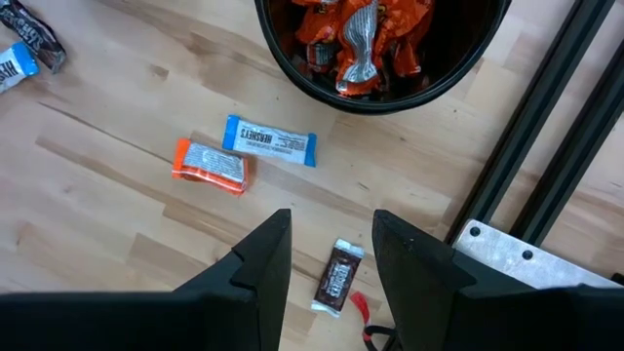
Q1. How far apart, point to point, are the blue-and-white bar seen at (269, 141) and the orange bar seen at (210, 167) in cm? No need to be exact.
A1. 6

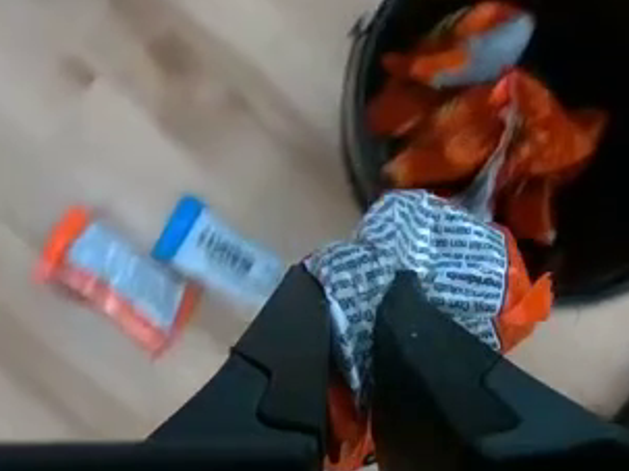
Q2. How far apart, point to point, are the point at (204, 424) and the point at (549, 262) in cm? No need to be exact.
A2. 27

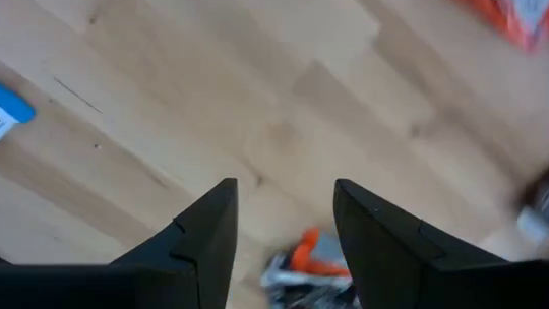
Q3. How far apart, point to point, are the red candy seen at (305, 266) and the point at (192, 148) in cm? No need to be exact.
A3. 13

